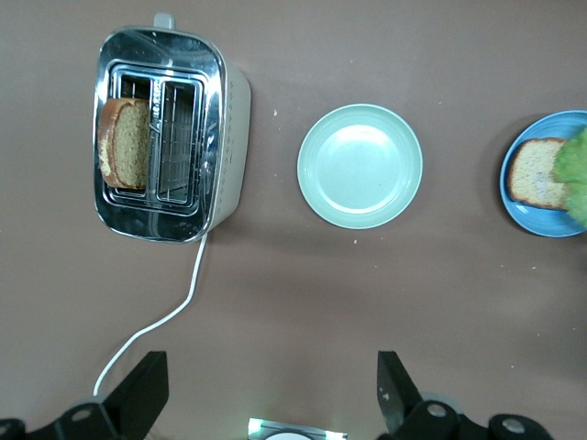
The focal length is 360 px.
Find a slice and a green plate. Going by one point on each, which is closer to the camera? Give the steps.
Slice: pixel (123, 124), depth ≈ 39.1 cm
Green plate: pixel (359, 159), depth ≈ 58.1 cm
Depths: 39.1 < 58.1
Closer to the camera: slice
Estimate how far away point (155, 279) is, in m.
0.651
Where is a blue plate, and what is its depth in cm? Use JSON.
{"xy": [555, 224], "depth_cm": 57.9}
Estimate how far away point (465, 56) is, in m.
0.546
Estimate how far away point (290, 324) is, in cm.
65.6
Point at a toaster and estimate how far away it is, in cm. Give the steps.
Pixel: (161, 64)
Opposite edges: (164, 241), (176, 30)
Size in the image = √((176 - 164)² + (241 - 30)²) = 211 px
True size ≈ 24.4 cm
Distance = focal length · true size / size in the image = 360 · 24.4 / 211 = 41.6 cm
